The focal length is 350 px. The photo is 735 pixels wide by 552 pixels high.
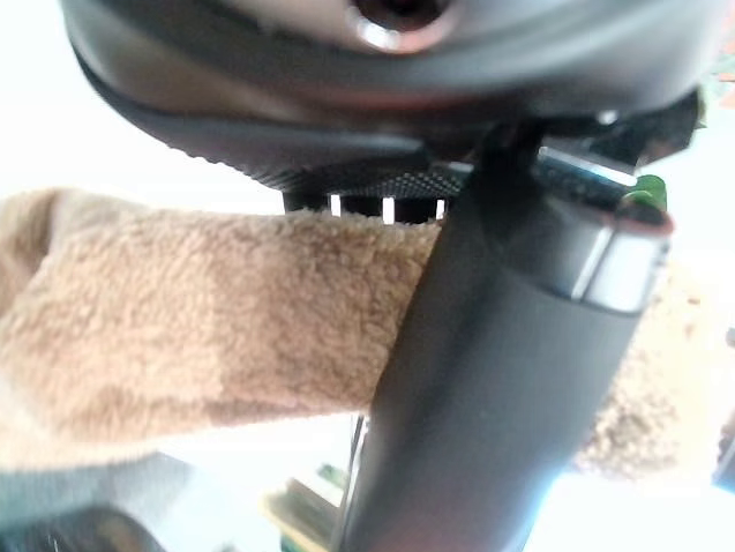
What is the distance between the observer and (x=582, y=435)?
7.0 cm

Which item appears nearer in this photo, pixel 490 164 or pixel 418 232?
pixel 490 164

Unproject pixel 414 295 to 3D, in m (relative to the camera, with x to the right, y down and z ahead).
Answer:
(0.011, 0.004, 0.077)

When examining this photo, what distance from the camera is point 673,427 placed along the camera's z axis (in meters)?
0.079

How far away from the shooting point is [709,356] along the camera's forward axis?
0.080m

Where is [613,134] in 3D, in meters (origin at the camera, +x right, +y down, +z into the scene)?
(0.040, -0.023, 0.056)

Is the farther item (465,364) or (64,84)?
(64,84)

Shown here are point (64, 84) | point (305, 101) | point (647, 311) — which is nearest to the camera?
point (305, 101)

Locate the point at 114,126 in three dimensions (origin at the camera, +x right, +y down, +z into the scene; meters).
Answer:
(-0.116, -0.069, 0.172)

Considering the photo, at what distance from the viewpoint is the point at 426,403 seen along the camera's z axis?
7.1 cm

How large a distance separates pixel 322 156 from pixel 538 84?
1.43 inches

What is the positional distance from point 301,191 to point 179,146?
0.094 feet

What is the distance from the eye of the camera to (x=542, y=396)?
6.4cm

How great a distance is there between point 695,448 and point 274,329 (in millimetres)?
105

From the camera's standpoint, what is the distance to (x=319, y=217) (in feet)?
0.298

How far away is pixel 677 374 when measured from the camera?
0.079 meters

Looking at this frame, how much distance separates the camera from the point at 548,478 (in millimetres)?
71

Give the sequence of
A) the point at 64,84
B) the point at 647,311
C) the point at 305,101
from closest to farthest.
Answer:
1. the point at 305,101
2. the point at 647,311
3. the point at 64,84

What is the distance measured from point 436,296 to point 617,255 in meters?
0.031

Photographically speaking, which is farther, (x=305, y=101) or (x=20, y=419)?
(x=20, y=419)

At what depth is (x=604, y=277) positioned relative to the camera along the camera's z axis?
54mm

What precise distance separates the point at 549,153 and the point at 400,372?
2.01 inches

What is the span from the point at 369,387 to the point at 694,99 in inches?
3.34
